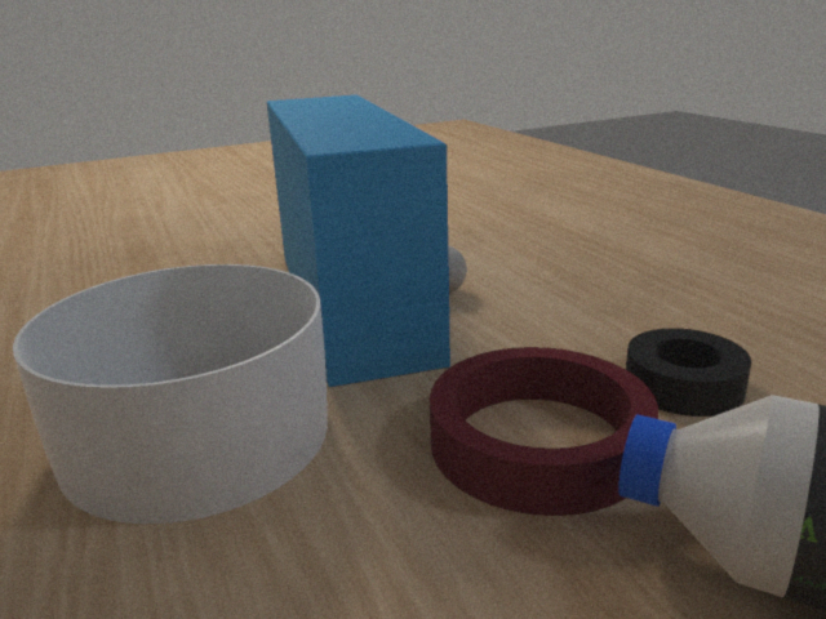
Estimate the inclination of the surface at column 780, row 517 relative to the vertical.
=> ~22 deg
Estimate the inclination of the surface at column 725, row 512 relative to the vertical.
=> ~11 deg
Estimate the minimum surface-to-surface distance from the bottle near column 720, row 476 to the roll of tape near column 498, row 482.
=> ~0.3 centimetres
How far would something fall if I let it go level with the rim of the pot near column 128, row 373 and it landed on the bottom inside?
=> ~6.0 centimetres
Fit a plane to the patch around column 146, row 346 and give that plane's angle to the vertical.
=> ~2 deg
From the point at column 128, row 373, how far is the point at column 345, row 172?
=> ~15.6 centimetres
